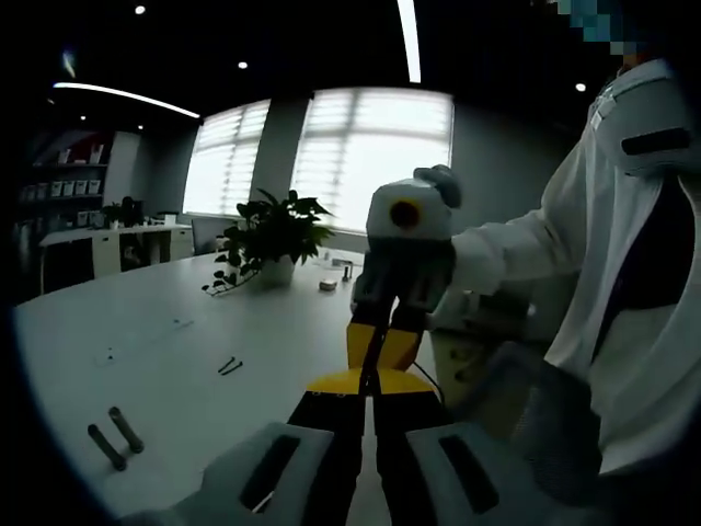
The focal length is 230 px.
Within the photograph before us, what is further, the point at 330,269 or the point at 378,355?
the point at 330,269

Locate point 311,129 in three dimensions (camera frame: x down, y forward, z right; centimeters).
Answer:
(-166.1, 240.0, -65.2)

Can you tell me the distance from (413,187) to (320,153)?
2.63m

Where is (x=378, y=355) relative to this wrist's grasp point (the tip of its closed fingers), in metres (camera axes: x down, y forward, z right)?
(0.001, 0.031, 0.005)

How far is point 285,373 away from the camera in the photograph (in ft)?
1.20

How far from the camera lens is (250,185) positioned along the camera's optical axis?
8.658 ft

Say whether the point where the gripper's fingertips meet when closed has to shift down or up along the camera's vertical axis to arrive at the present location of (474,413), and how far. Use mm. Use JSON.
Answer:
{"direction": "down", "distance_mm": 157}

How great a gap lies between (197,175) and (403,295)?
14.061 feet

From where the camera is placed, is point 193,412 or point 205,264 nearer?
point 193,412

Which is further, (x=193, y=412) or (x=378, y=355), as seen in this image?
(x=193, y=412)

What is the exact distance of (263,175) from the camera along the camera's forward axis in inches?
100.99

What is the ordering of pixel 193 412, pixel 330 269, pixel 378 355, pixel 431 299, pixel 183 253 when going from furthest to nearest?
pixel 183 253, pixel 330 269, pixel 193 412, pixel 431 299, pixel 378 355

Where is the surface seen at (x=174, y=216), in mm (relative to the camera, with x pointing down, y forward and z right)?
(-783, 2620, -2958)

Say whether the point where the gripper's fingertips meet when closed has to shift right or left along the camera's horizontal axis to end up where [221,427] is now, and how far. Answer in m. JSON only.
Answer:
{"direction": "left", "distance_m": 0.194}

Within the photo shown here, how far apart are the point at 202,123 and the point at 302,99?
2.28 metres

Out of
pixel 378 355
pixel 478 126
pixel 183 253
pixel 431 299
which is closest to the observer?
pixel 378 355

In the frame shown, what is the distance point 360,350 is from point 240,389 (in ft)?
0.93

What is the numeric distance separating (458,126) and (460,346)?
2279mm

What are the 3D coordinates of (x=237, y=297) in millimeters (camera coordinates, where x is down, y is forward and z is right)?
(96, 643, -402)

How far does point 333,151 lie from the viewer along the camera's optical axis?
239.0cm

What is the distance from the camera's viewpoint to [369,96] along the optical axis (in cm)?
220.0

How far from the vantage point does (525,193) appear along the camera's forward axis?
6.497ft

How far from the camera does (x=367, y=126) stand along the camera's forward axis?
227.0cm

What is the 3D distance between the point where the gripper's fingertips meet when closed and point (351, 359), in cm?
2.9

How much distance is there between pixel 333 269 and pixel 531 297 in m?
2.03

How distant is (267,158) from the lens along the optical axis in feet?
8.28

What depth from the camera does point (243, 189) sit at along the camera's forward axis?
9.036ft
